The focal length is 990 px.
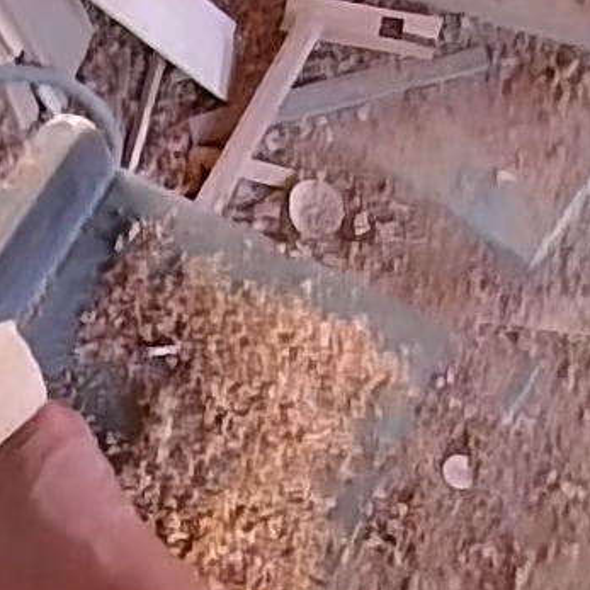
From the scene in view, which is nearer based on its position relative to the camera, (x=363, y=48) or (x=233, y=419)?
(x=233, y=419)

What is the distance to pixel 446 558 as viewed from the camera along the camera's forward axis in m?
1.326

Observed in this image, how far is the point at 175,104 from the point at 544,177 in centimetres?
55.0

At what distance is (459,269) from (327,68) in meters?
0.356

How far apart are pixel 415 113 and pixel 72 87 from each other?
1.647ft

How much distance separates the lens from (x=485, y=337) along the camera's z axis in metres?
1.419

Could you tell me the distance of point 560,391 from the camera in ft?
4.667

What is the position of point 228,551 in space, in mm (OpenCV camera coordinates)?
(-35, 133, 515)

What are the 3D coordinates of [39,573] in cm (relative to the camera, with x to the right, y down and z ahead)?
(-9.3, 10.2, 35.8)

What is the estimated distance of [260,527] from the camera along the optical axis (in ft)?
1.713

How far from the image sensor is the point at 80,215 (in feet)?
1.881

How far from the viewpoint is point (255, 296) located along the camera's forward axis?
56.8 cm

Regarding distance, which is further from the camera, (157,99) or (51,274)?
(157,99)

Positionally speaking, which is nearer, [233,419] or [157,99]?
[233,419]

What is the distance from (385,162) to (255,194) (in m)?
0.196

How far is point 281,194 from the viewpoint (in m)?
1.444

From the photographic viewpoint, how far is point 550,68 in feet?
4.880

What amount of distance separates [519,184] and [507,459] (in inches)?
15.43

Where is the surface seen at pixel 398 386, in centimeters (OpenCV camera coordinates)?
(5.7, 5.1, 55.3)

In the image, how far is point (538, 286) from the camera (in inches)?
56.62

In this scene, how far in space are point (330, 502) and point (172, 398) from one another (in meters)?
0.102
